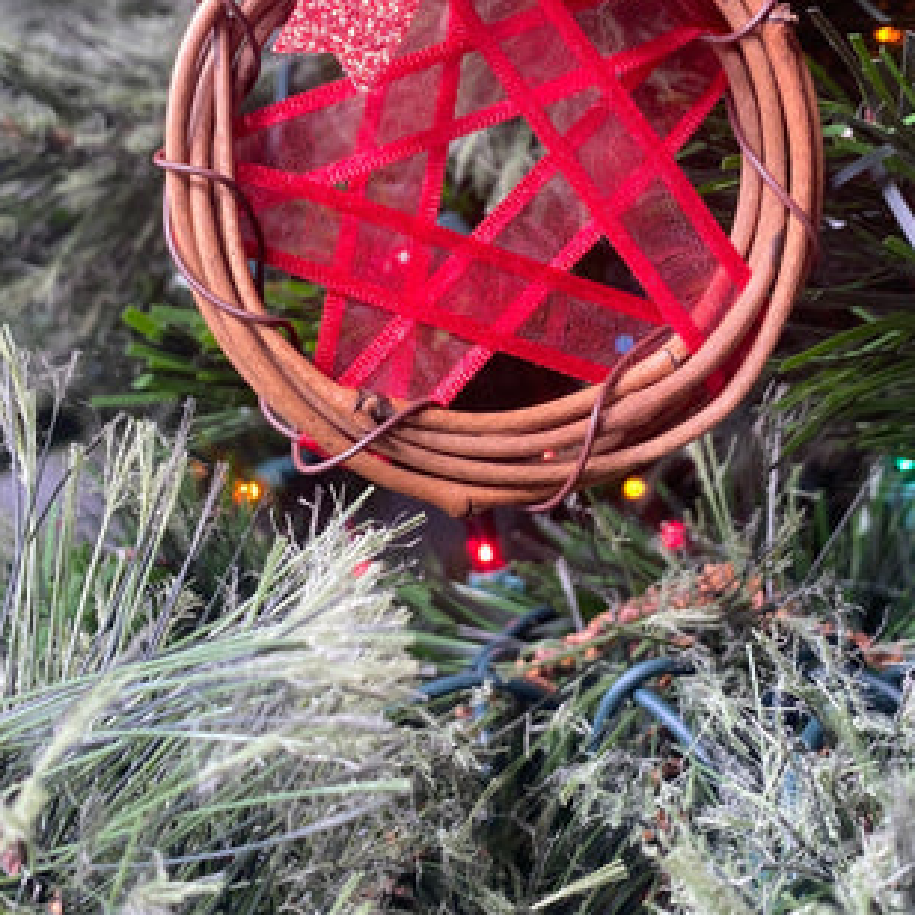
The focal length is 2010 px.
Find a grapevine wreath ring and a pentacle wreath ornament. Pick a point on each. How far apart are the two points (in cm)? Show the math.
Grapevine wreath ring: pixel (450, 432), depth ≈ 24.3 cm
Pentacle wreath ornament: pixel (456, 81), depth ≈ 25.5 cm
Difference across the image ≈ 4.4 cm
Depth difference = 25.5 - 24.3 = 1.2 cm
Total distance = sqrt(difference across the image^2 + depth difference^2) = sqrt(4.4^2 + 1.2^2) = 4.6 cm
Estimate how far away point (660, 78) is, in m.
0.25
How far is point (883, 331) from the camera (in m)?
0.25
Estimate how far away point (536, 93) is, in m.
0.25
